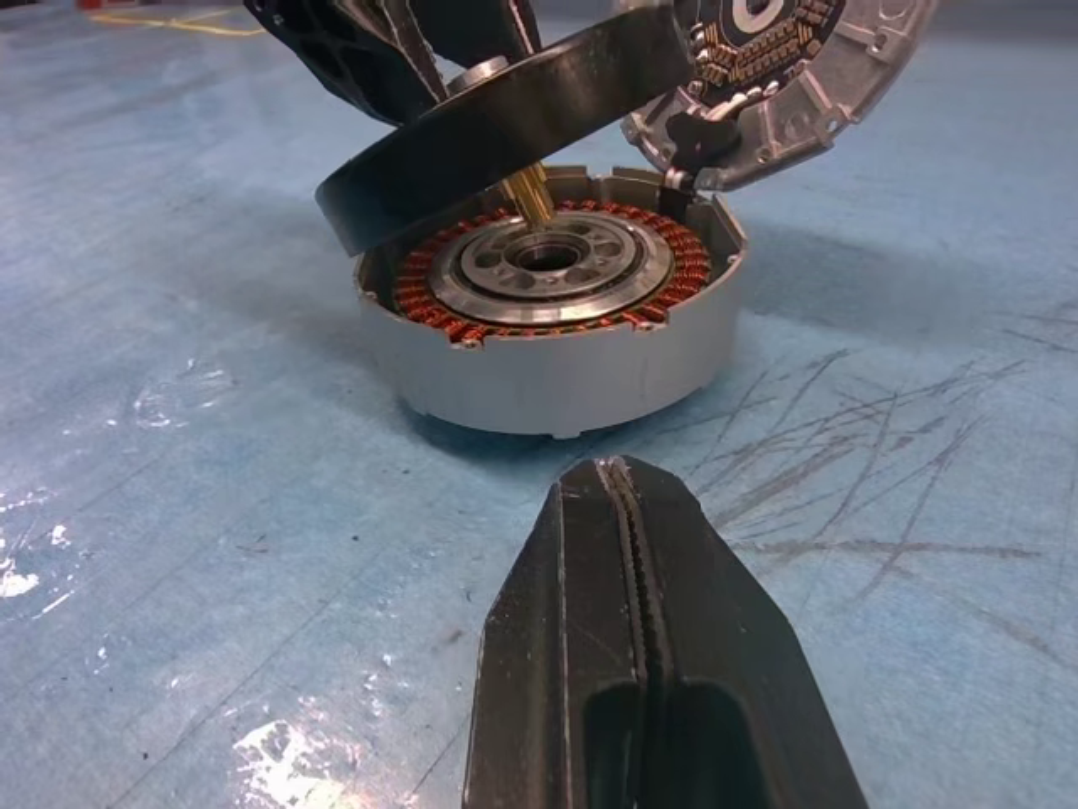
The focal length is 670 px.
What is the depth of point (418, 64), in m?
0.15
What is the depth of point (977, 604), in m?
0.12
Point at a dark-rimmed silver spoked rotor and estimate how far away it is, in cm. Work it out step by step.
Location: (507, 127)
Edges: (482, 82), (528, 166)
Span in pixels = sqrt((528 - 482)^2 + (166 - 82)^2) = 96 px
Real span: about 1.6 cm
Distance from the camera = focal length * real span / span in pixels = 670 * 1.6 / 96 = 11.2 cm
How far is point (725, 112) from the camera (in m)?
0.17
